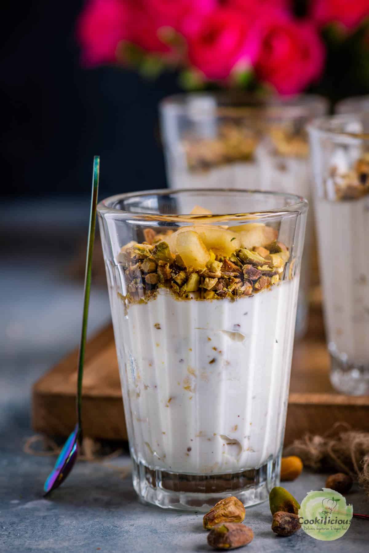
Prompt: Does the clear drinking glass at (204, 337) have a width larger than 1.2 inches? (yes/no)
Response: Yes.

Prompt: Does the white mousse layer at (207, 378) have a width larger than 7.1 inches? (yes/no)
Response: No.

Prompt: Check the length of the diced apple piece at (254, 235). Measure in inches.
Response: 0.7 inches.

